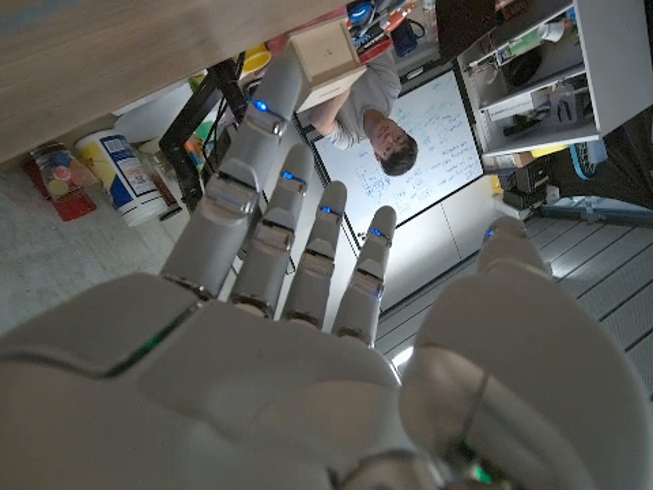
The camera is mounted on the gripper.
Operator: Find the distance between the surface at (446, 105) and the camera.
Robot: 210.8 cm
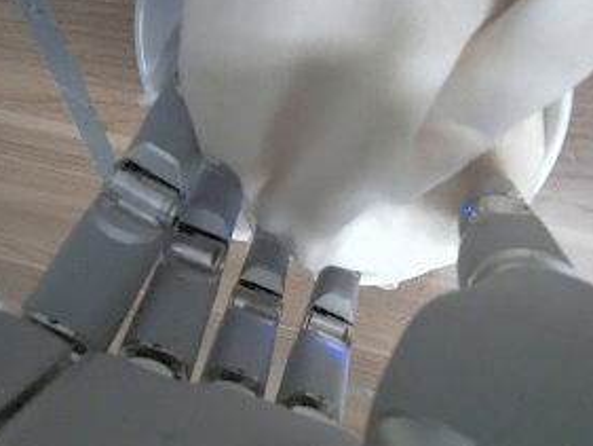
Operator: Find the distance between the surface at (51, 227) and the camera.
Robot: 36.3 cm
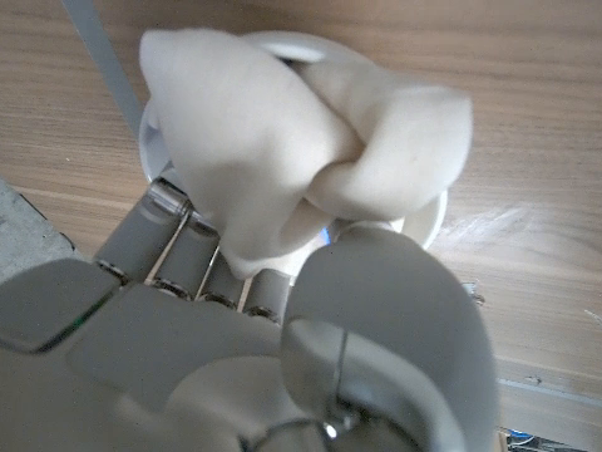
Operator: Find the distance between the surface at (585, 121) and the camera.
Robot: 14.9 cm
